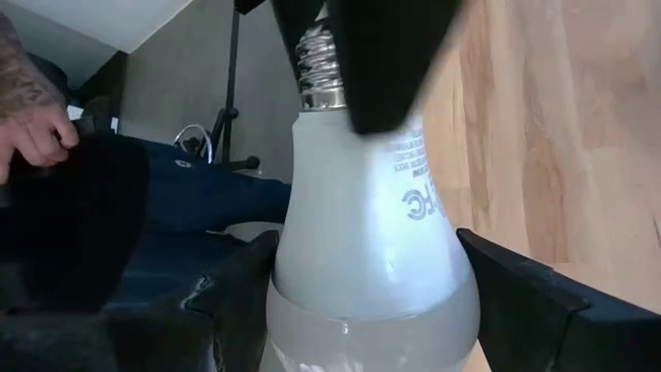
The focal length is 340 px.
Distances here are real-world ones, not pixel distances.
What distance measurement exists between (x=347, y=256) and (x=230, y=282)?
0.083 ft

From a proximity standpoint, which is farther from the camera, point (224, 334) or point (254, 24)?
point (254, 24)

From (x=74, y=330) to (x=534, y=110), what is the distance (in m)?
0.338

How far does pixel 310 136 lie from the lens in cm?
7.6

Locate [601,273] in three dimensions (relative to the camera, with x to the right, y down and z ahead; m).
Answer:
(0.198, 0.064, 0.247)

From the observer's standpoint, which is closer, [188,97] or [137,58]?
[188,97]

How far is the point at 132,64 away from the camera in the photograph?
3126 millimetres

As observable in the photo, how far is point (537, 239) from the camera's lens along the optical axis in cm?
27.6

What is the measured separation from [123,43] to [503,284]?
3.526 meters

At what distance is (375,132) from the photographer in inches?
2.80

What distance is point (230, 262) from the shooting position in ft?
0.261

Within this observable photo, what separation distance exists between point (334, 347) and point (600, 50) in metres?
0.328

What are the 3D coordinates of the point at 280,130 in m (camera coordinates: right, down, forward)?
(-0.286, -0.290, 1.705)

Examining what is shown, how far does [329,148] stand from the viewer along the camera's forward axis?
2.90 inches

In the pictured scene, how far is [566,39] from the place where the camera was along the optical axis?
28.7cm

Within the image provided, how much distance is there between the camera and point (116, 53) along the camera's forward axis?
2913 mm

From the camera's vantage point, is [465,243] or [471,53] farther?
[471,53]

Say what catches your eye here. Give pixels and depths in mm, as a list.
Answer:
- lightbulb [362,226]: 72 mm
